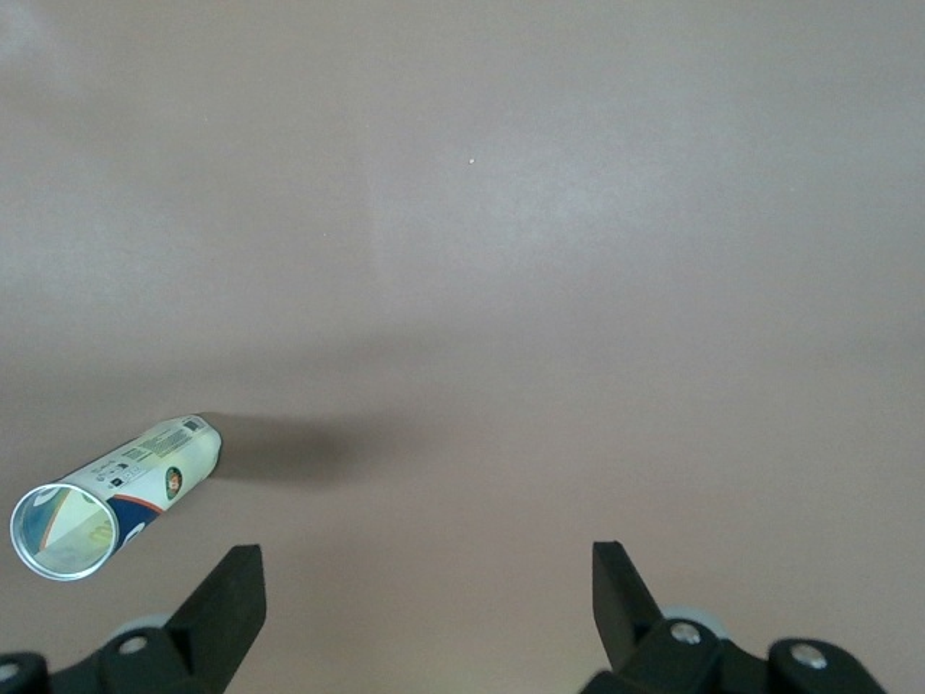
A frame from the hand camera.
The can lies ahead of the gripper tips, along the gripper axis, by 289 millimeters.
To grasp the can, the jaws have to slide left.
